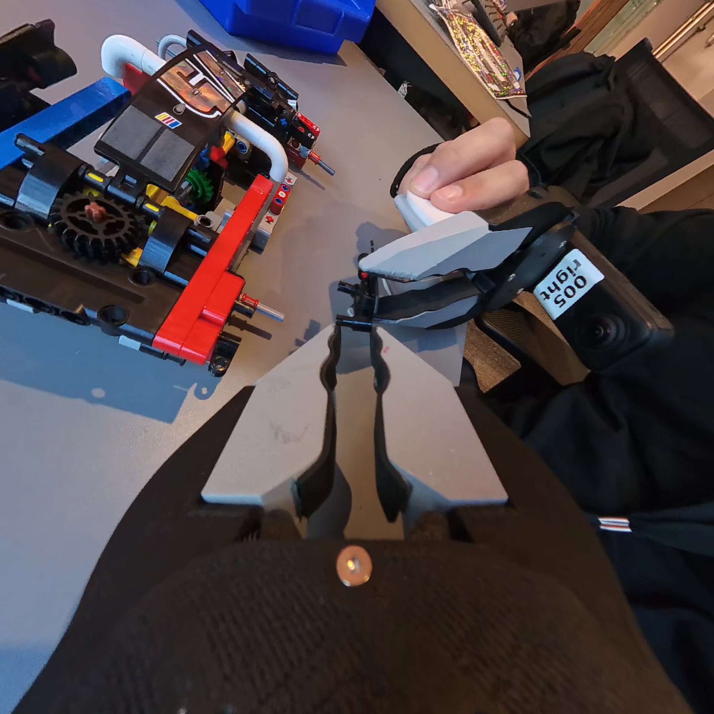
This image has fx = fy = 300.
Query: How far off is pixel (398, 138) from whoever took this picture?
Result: 15.5 inches
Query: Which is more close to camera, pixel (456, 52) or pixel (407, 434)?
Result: pixel (407, 434)
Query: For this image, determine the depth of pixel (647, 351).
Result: 6.7 inches
